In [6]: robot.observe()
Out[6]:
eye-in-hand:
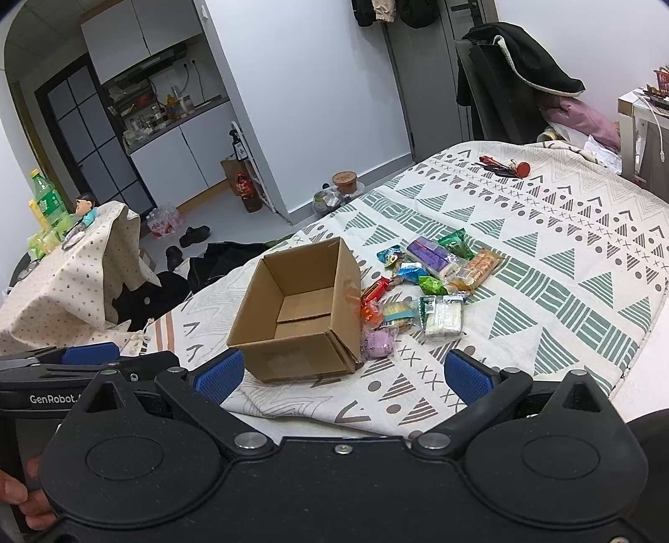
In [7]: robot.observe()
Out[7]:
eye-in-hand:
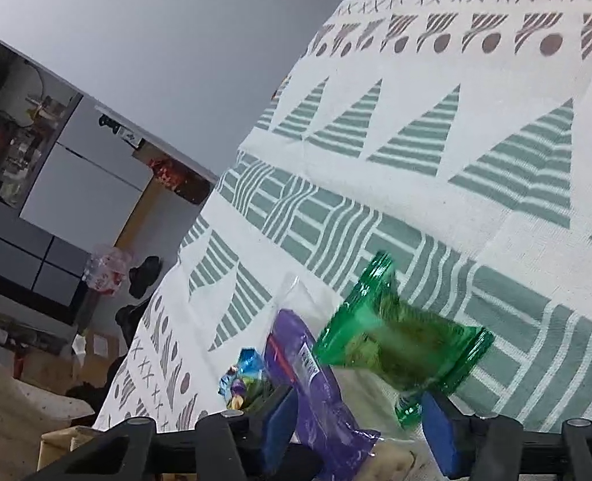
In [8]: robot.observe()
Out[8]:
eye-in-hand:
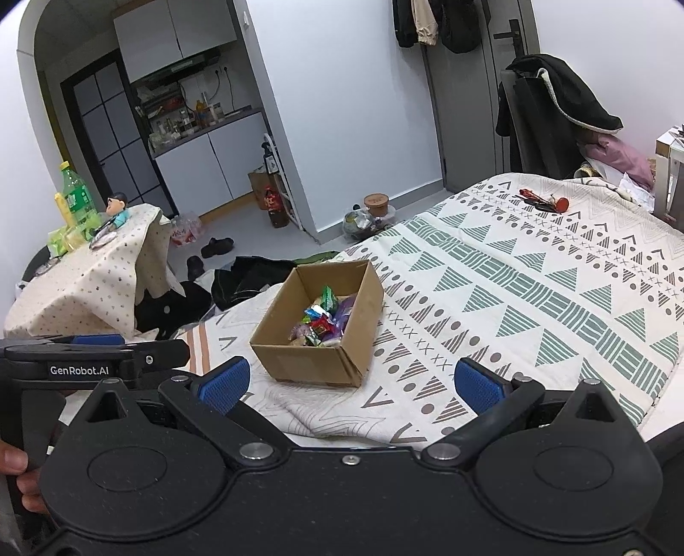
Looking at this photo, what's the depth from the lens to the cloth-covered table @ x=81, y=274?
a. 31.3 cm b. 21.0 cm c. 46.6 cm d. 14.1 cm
c
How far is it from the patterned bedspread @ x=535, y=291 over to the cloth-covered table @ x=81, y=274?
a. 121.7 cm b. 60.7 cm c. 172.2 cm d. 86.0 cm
d
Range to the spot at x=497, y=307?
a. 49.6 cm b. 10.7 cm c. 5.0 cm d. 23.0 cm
a
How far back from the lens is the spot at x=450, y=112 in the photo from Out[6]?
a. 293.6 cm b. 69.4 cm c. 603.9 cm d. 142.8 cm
d
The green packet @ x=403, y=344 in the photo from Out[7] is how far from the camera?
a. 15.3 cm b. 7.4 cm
a
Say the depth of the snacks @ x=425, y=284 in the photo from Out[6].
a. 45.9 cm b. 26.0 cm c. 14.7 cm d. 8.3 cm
a
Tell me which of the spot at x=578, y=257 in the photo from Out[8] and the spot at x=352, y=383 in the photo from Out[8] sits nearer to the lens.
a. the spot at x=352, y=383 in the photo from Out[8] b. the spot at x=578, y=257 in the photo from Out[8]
a
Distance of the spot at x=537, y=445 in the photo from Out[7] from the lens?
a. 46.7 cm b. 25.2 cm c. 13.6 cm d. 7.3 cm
d
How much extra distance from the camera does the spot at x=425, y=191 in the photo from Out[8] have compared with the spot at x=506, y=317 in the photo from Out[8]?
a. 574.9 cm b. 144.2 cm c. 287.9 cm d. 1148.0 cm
b
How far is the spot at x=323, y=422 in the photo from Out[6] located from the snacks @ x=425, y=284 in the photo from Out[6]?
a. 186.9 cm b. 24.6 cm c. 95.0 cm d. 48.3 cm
b
